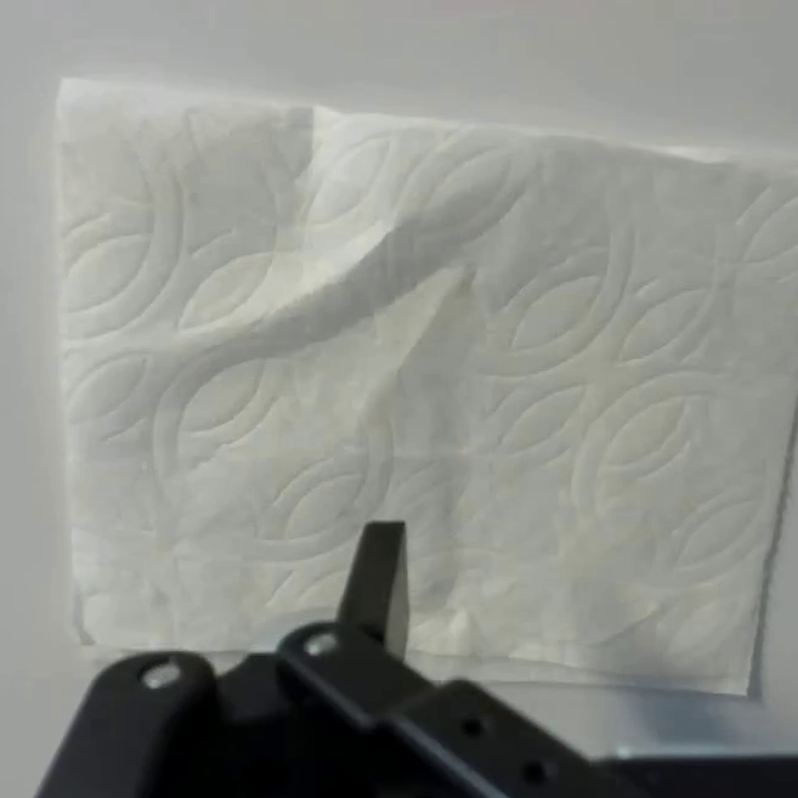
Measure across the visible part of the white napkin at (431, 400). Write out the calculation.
Physical size ≈ 17.9 cm
Endpoints: (64, 361), (788, 439)
Size in pixels = sqrt((788 - 64)^2 + (439 - 361)^2) = 728 px
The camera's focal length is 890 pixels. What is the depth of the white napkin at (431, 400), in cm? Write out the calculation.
Distance = focal length * physical size / size in pixels = 890 * 17.9 / 728 = 21.9 cm
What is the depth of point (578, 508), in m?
0.231
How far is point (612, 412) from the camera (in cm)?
22.4
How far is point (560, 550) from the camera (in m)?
0.235
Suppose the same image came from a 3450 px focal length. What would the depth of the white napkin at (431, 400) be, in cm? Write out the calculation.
Distance = focal length * physical size / size in pixels = 3450 * 17.9 / 728 = 84.8 cm
